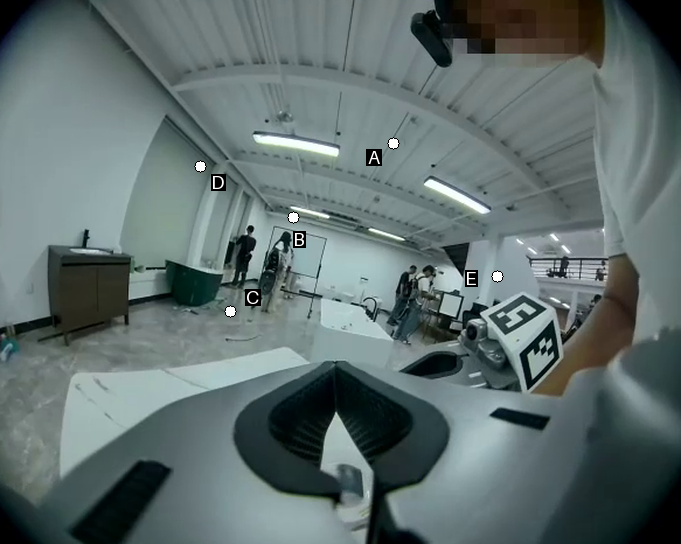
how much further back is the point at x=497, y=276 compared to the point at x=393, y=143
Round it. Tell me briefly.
Depth difference is 1.0 m.
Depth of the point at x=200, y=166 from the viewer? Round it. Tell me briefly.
Roughly 2.5 m from the viewpoint.
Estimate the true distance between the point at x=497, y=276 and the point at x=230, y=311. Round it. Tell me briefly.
Close to 5.2 m.
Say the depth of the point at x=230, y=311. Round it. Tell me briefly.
The depth is 2.7 m.
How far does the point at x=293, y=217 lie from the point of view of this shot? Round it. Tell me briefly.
Around 4.3 m.
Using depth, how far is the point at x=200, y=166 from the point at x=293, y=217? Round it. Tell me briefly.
It comes to 2.4 m.
